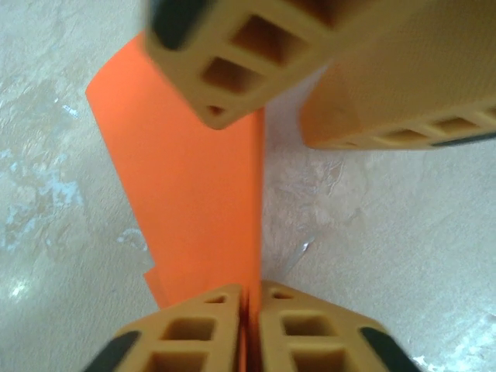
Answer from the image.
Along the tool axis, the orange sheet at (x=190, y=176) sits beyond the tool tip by 4.9 cm.
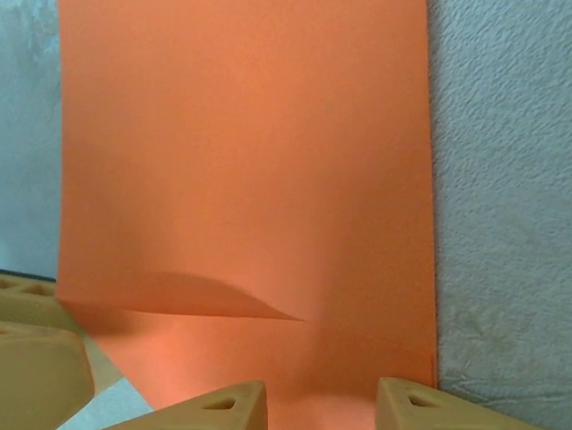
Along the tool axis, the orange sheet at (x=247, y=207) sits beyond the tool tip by 2.3 cm.
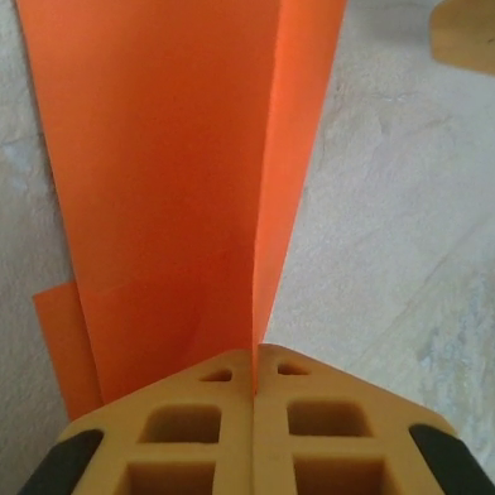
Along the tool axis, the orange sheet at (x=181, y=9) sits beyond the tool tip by 4.4 cm.
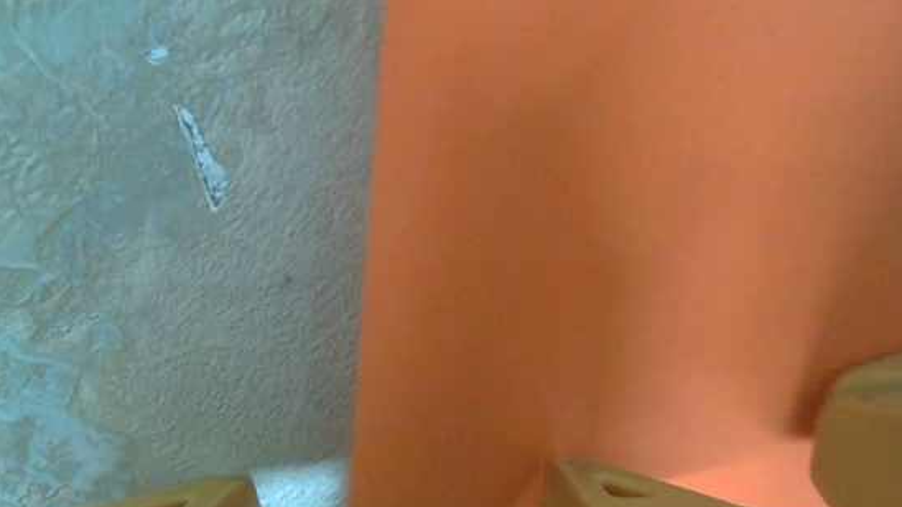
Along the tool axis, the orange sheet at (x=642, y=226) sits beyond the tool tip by 0.5 cm.
